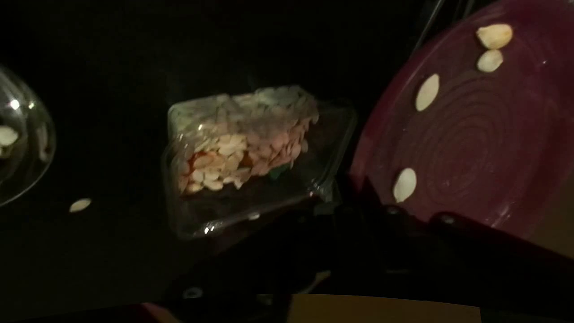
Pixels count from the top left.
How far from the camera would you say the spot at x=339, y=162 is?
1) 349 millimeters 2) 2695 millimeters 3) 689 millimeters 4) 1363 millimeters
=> 1) 349 millimeters
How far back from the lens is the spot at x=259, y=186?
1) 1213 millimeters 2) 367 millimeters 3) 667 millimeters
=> 2) 367 millimeters
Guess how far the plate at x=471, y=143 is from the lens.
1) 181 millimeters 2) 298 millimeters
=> 1) 181 millimeters
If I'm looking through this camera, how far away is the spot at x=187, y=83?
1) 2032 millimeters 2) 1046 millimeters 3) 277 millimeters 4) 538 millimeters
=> 3) 277 millimeters
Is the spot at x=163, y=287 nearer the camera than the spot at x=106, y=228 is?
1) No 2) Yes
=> 1) No
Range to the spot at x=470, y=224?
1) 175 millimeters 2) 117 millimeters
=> 2) 117 millimeters
